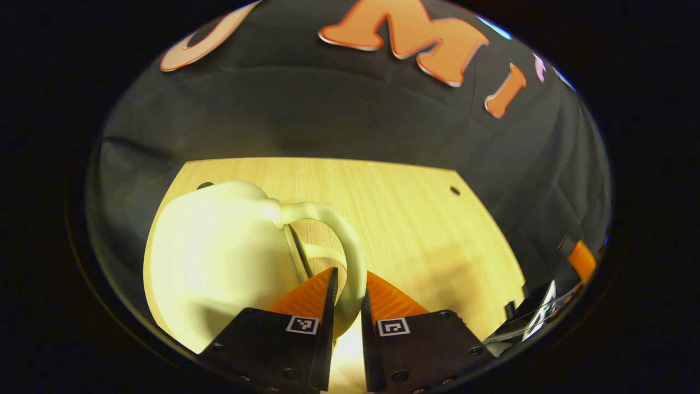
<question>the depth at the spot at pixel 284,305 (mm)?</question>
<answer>83 millimetres</answer>
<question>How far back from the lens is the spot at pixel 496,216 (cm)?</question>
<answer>107.5 centimetres</answer>
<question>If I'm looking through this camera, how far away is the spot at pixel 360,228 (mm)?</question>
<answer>464 millimetres</answer>
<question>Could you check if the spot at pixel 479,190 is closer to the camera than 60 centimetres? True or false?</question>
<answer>False</answer>
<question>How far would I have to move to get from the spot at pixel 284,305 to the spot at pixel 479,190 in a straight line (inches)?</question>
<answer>50.1 inches</answer>
